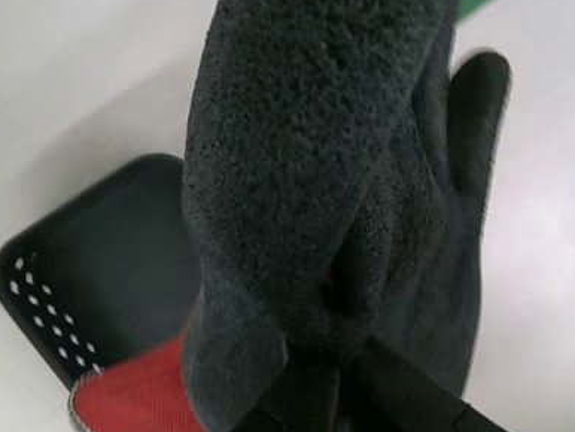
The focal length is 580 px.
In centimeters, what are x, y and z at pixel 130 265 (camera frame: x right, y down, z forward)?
(-10.5, 3.4, 38.7)

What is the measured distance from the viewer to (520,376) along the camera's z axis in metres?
0.420

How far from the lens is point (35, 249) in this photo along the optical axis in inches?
14.43

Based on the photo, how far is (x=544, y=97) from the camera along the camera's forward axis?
15.54 inches

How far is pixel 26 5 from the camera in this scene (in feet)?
1.195

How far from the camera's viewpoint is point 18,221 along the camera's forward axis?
384 millimetres

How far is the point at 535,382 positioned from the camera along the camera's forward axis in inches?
16.58

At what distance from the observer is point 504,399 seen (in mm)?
422

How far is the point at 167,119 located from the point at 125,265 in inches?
3.96

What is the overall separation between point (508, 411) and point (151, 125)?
1.072ft

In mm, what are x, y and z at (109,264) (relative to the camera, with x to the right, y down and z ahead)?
(-119, 33, 385)

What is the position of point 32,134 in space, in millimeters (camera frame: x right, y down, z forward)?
(-166, -52, 376)

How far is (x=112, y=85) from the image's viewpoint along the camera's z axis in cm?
37.6

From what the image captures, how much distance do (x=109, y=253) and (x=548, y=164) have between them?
30.2cm

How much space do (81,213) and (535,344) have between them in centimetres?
33.0

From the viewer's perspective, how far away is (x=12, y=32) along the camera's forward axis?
366 mm

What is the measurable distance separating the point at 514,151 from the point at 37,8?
32.1cm
